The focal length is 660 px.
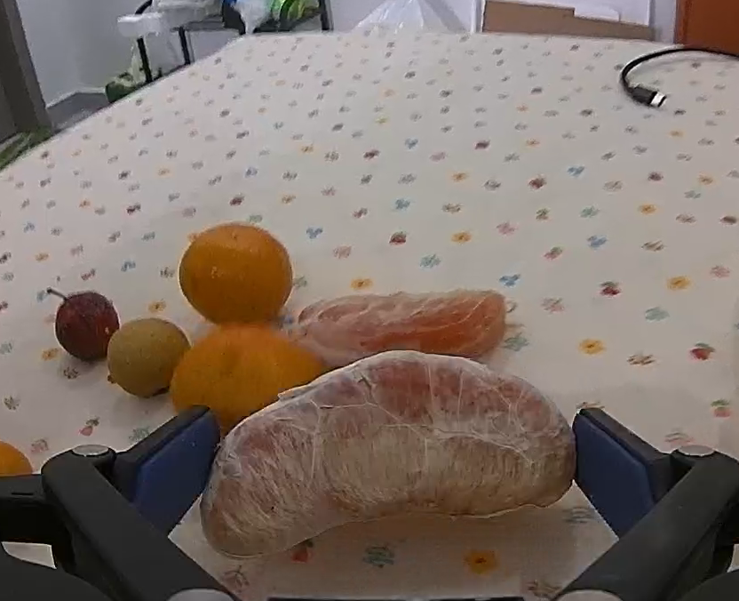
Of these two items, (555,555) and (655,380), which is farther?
(655,380)

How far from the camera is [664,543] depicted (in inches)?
2.71

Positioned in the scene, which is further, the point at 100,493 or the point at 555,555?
the point at 555,555

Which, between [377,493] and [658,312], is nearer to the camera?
[377,493]

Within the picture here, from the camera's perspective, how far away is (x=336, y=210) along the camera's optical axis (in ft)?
0.977

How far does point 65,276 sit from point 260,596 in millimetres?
190

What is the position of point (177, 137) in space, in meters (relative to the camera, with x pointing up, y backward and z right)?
(0.100, -0.392, -0.120)

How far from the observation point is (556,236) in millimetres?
260

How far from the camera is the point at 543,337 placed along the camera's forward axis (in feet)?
0.709

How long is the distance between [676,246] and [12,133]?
2.911 meters

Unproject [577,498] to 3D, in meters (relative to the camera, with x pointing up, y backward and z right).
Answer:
(-0.052, -0.162, 0.054)

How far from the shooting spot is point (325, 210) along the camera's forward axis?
29.9cm

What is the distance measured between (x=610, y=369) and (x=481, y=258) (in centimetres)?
7.6

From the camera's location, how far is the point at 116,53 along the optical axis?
2361 millimetres

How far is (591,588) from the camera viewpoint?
0.061 metres

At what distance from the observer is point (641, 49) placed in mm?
427

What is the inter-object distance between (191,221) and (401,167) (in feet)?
0.345

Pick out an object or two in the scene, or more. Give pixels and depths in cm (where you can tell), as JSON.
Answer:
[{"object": "peeled pomelo segment", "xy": [392, 448], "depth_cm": 12.4}, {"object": "black cable", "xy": [644, 93]}, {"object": "greenish round fruit", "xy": [147, 355], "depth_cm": 20.5}, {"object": "dark red fruit", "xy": [87, 325], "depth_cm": 22.6}]
